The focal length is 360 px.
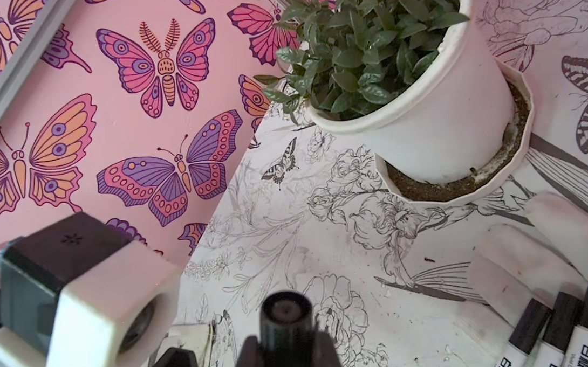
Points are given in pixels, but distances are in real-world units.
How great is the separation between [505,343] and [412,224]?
5.03 inches

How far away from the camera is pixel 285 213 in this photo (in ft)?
1.79

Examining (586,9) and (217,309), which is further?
(217,309)

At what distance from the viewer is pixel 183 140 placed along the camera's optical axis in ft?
2.36

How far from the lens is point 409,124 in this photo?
0.29 metres

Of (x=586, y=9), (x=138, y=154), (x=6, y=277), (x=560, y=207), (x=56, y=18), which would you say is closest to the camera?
(x=6, y=277)

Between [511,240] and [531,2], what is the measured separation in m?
0.25

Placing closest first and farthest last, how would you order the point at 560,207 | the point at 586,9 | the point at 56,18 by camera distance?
the point at 560,207 → the point at 586,9 → the point at 56,18

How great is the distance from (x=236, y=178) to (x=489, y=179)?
0.46 metres

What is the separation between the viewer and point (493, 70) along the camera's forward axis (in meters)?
0.31

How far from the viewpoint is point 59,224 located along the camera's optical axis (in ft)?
0.39

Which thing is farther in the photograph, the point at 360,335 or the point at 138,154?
the point at 138,154

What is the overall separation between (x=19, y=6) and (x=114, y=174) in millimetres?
289

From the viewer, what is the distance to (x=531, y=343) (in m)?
0.27

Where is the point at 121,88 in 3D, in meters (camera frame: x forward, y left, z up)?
(0.636, 0.311, 0.162)

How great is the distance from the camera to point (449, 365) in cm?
31.2

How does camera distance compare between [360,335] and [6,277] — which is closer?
[6,277]

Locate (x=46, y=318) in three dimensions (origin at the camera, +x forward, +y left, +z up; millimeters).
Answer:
(103, 69, -35)

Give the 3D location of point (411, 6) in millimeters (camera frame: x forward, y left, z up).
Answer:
(265, -88, 124)

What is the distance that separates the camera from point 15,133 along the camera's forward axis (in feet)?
1.88

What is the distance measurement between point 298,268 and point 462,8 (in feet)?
1.10

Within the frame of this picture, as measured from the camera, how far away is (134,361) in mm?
117

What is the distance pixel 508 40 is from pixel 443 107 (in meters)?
0.18
